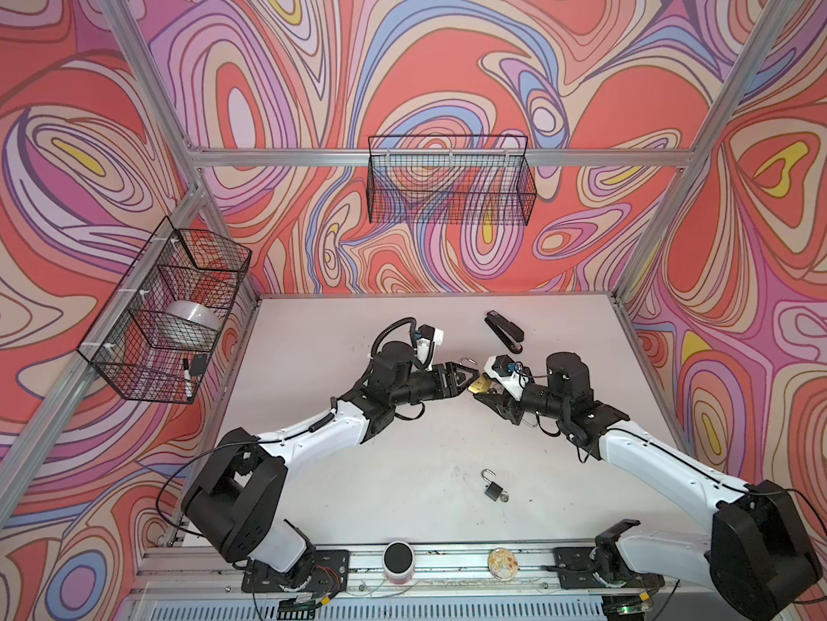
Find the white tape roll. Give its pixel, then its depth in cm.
(193, 324), 70.7 cm
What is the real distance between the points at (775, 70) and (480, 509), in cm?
104.8
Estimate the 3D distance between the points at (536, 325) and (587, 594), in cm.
66.8
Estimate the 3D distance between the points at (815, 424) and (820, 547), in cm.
20.6
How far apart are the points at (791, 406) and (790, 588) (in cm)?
42.1
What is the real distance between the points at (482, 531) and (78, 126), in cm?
104.0
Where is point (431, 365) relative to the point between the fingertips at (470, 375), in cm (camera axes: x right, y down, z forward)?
-8.4, -2.5, -6.5
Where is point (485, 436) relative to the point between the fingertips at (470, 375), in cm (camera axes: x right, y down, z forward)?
5.3, 16.5, 13.9
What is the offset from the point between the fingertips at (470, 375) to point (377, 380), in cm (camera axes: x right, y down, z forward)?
-17.8, -0.6, -13.7
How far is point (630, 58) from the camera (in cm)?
80.8
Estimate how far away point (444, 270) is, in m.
1.214
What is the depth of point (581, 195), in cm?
104.0
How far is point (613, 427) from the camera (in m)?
0.592
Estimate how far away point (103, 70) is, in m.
0.693
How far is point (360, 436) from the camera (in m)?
0.611
